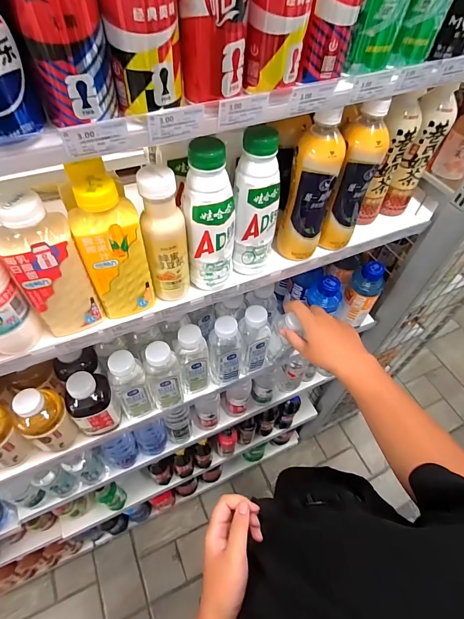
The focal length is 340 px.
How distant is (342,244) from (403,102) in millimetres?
201

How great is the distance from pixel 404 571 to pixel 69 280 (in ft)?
1.46

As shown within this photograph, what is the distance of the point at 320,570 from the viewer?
37.6 centimetres

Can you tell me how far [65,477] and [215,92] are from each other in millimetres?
798

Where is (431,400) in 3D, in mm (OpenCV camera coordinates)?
(1072, 489, 1844)

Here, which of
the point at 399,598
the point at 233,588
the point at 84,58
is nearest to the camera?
the point at 84,58

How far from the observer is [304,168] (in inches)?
16.74

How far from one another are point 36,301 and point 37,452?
354 millimetres

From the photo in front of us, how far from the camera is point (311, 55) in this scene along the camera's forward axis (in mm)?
332

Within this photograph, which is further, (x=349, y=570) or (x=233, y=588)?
(x=233, y=588)

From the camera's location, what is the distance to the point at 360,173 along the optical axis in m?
0.46

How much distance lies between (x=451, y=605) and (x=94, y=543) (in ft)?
4.54

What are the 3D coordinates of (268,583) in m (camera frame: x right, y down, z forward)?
(0.043, 0.321, 0.402)

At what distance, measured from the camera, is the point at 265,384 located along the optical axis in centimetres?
87.5

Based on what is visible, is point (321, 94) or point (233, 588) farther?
point (233, 588)

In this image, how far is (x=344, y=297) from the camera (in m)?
0.74

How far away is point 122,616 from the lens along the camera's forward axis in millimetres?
1262

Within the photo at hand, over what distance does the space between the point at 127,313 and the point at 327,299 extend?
0.40 m

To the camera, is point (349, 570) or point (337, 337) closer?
point (349, 570)

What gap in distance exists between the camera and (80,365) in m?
0.60

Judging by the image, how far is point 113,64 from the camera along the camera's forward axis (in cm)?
26.7

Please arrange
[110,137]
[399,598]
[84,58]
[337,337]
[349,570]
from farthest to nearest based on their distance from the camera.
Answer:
[337,337], [349,570], [399,598], [110,137], [84,58]

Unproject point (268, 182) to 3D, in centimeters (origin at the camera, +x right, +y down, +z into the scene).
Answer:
(4.4, -15.1, 40.8)
